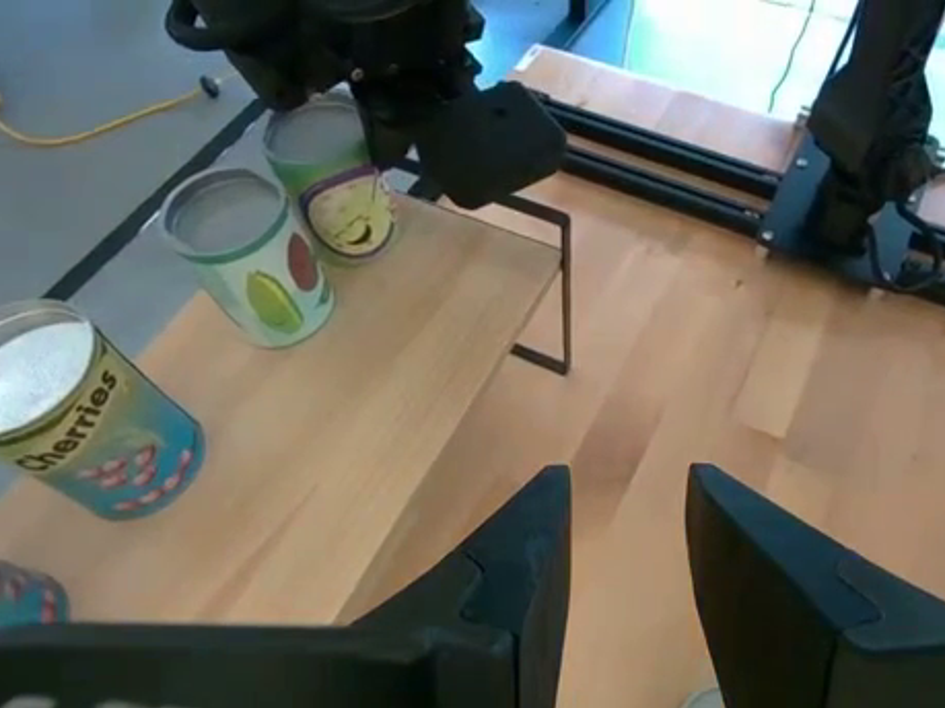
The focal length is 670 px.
- distance, fingertips to the can near (31, 390): 28.4 cm
